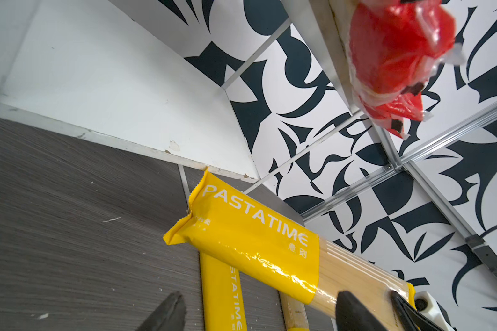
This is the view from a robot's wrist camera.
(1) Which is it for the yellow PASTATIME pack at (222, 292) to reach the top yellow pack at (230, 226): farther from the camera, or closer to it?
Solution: closer
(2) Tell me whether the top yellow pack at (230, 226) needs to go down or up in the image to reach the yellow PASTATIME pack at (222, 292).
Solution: down
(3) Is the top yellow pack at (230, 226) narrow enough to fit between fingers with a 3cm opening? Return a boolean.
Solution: false
